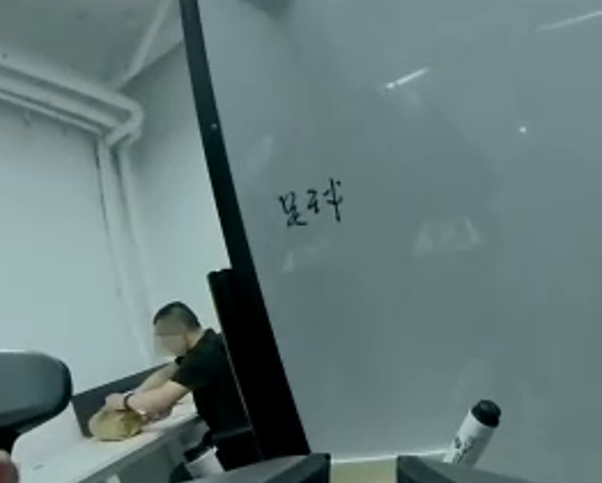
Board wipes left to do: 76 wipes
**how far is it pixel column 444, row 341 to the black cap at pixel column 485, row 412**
60 mm

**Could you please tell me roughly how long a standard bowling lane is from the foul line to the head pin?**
About 18 metres (60 feet).

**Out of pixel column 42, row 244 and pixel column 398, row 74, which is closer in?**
pixel column 398, row 74

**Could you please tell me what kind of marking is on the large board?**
It has a small bit of black handwriting in Chinese characters.

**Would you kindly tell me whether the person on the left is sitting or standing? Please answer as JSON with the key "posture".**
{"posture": "sitting"}

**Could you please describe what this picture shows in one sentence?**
A large whiteboard with a little black handwriting on it fills much of the view, with a marker pen near the gripper at the bottom and a person in a dark shirt sitting at a desk on the left.

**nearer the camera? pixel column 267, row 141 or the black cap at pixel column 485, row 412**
the black cap at pixel column 485, row 412

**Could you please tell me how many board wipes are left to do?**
There are 76 wipes left to do.

